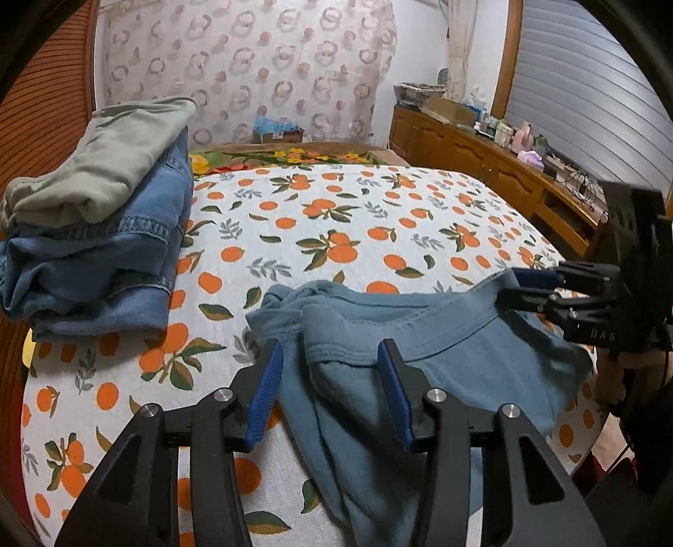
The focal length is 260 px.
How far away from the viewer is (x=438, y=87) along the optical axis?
1.483 metres

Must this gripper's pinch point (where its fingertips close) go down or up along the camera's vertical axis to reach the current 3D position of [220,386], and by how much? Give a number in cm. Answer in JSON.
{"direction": "down", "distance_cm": 2.4}

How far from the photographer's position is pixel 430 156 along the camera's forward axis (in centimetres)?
162.4

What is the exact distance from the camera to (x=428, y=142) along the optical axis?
5.226 feet

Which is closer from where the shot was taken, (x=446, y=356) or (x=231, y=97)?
(x=446, y=356)

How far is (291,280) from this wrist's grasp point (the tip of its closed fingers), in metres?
0.075

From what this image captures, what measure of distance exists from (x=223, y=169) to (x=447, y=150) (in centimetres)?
138.7

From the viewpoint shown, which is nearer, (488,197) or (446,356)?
(446,356)

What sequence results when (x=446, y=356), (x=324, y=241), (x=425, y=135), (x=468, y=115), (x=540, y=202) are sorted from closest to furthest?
(x=446, y=356) < (x=324, y=241) < (x=540, y=202) < (x=468, y=115) < (x=425, y=135)

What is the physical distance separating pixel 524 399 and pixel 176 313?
24.1 centimetres

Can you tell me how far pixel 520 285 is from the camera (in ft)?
0.610

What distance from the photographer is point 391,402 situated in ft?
0.292

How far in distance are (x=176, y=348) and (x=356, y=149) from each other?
4.758ft

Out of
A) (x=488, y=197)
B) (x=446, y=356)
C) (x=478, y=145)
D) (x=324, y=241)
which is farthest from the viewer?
(x=478, y=145)

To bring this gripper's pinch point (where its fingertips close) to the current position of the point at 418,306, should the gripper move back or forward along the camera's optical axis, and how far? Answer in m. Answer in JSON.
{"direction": "forward", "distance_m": 0.043}

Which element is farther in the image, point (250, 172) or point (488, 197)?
point (488, 197)

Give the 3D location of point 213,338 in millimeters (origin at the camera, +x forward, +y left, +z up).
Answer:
(151, 74, -35)

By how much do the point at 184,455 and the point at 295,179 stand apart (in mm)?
312

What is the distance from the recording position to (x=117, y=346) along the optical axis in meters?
0.132

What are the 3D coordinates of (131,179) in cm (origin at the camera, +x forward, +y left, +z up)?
(11.3, 12.0, 6.3)

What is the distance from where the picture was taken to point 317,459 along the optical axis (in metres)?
0.102

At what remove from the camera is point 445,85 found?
4.889 feet

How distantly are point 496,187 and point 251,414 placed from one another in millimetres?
1562

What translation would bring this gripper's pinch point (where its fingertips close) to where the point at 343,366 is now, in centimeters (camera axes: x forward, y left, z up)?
(-1.4, -0.6, -0.4)

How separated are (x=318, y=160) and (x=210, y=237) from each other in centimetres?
103.7

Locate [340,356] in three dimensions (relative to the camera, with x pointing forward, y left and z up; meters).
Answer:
(0.118, -0.005, -0.034)

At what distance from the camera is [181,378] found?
0.129 m
